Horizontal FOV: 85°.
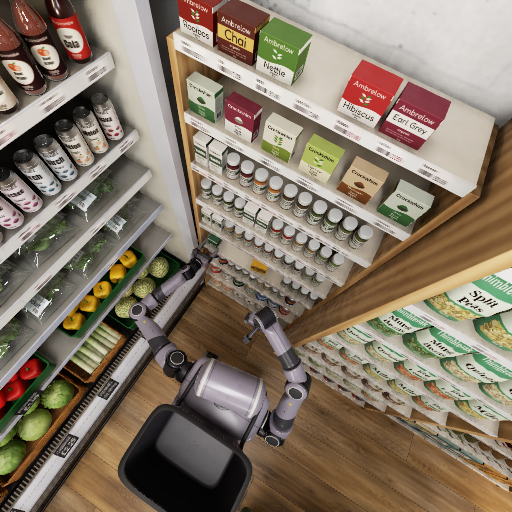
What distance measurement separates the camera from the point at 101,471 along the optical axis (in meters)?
1.805

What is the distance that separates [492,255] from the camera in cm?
43.5

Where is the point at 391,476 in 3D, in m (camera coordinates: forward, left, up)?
(1.983, -0.962, -1.565)

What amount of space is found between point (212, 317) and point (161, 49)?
5.822ft

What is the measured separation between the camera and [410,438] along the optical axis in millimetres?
2093

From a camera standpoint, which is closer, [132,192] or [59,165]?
[59,165]

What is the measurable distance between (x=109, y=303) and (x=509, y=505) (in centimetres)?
304.3

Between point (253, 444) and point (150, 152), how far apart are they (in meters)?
1.979

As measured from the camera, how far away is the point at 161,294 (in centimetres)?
133.6

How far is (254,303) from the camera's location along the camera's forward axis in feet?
7.185

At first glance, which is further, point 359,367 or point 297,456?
point 297,456

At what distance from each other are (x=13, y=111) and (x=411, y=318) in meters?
1.080

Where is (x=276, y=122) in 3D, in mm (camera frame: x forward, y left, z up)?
(703, -52, 336)

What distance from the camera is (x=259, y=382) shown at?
38.50 inches

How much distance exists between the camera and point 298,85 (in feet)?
1.973

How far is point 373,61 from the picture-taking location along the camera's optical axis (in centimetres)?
66.7

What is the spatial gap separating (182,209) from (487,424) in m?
1.514

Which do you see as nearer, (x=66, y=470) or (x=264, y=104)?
(x=264, y=104)

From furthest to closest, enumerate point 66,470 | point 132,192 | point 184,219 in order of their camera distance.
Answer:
point 66,470, point 184,219, point 132,192

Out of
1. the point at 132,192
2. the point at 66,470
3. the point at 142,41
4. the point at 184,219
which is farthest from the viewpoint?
the point at 66,470

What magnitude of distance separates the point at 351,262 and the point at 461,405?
67.7cm

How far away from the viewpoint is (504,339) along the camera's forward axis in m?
0.604

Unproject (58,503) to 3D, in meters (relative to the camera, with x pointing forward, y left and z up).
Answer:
(1.721, 1.217, -1.525)
